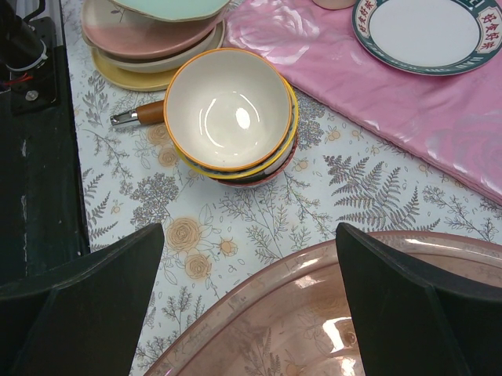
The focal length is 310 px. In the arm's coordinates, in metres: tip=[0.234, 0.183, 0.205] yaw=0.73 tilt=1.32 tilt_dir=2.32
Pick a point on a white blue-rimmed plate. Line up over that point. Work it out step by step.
White blue-rimmed plate: pixel (422, 37)
Going straight down, the gripper lands at: (262, 288)
Offset right in the image ≈ 0.229 m
Offset up in the image ≈ 0.333 m
Image right, in the arm's axes = (cos(yaw), sin(yaw)) = (cos(0.73), sin(0.73)) = (0.745, 0.667)
Image up, in the arm's axes = (-sin(yaw), cos(yaw)) = (-0.667, 0.745)
Move = offset right * image right + offset up * image up = 0.229 * (0.745, 0.667) + 0.333 * (-0.667, 0.745) = (-0.052, 0.401) m
Goal = tip + move = (0.234, 0.183) + (-0.052, 0.401) = (0.182, 0.584) m
Length of the move = sqrt((-0.052)^2 + 0.401^2) = 0.404 m
Lined up before the move (within 0.02 m)? 0.404 >= 0.02, so no
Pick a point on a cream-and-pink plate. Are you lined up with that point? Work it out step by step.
Cream-and-pink plate: pixel (121, 31)
Going straight down, the gripper lands at: (262, 288)
Offset right in the image ≈ -0.187 m
Offset up in the image ≈ 0.328 m
Image right, in the arm's axes = (cos(yaw), sin(yaw)) = (cos(0.73), sin(0.73)) = (0.745, 0.667)
Image up, in the arm's axes = (-sin(yaw), cos(yaw)) = (-0.667, 0.745)
Move = offset right * image right + offset up * image up = -0.187 * (0.745, 0.667) + 0.328 * (-0.667, 0.745) = (-0.358, 0.120) m
Goal = tip + move = (0.234, 0.183) + (-0.358, 0.120) = (-0.124, 0.303) m
Length of the move = sqrt((-0.358)^2 + 0.120^2) = 0.378 m
Lined up (within 0.02 m)? 0.378 >= 0.02, so no
